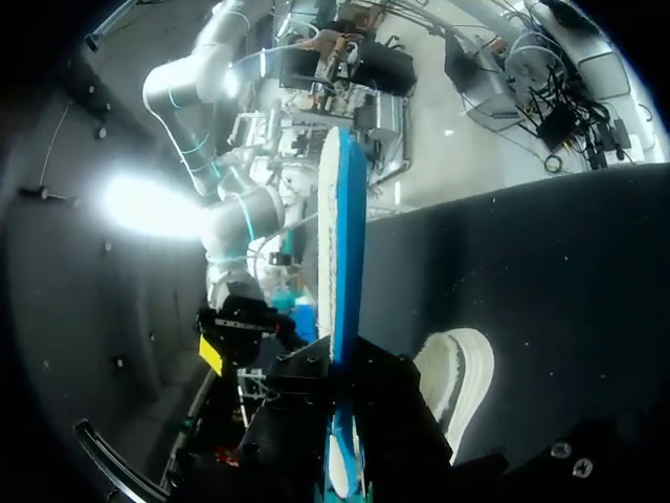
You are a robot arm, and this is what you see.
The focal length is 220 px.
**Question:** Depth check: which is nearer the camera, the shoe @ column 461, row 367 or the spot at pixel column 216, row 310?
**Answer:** The shoe @ column 461, row 367 is nearer the lens.

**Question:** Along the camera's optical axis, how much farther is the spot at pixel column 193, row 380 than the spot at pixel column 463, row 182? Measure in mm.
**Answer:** 2344 millimeters behind.

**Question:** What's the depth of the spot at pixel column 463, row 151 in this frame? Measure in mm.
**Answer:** 1048 millimeters, roughly.

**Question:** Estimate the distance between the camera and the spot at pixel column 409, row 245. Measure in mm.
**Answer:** About 345 millimeters.

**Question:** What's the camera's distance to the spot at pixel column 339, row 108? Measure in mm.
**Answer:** I'd say 3556 millimeters.

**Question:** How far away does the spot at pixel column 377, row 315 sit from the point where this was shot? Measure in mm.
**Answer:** That's 447 millimeters.

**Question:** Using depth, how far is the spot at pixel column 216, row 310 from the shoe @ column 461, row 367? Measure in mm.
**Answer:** Looks like 282 millimeters.

